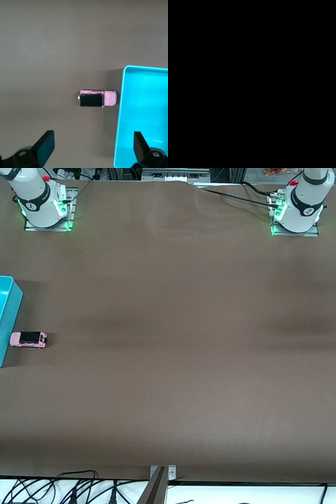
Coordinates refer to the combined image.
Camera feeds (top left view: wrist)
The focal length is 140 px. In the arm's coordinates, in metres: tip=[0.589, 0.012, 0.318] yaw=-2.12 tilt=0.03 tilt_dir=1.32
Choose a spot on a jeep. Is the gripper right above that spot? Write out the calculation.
Jeep: pixel (96, 100)
Going straight down, the gripper lands at: (103, 90)
Gap right in the image ≈ -0.021 m
Gap up in the image ≈ -0.026 m
Image right, in the arm's axes = (cos(yaw), sin(yaw)) = (cos(-2.12), sin(-2.12)) = (-0.522, -0.853)
Image up, in the arm's axes = (-sin(yaw), cos(yaw)) = (0.853, -0.522)
Move = gap right · image right + gap up · image up = -0.021 · (-0.522, -0.853) + (-0.026) · (0.853, -0.522) = (-0.011, 0.031) m
New position = tip + move = (0.589, 0.012) + (-0.011, 0.031) = (0.578, 0.043) m
Length of the move = √((-0.011)² + 0.031²) = 0.033 m
Lined up (within 0.02 m)? 0.033 ≥ 0.02, so no
